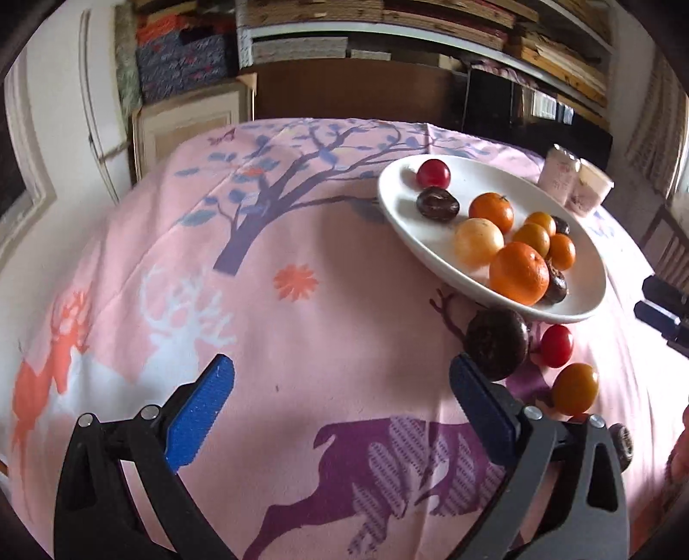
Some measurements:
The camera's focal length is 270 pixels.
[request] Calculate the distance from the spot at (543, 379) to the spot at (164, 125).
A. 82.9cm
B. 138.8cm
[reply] B.
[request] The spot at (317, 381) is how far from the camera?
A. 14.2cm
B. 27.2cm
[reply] A.
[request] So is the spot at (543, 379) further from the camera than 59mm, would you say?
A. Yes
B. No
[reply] A.
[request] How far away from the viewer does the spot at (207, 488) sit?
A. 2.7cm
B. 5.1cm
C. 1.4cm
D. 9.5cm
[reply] D.
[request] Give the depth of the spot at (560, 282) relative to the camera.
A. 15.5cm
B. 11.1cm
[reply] A.
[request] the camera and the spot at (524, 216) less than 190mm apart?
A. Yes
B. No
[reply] B.
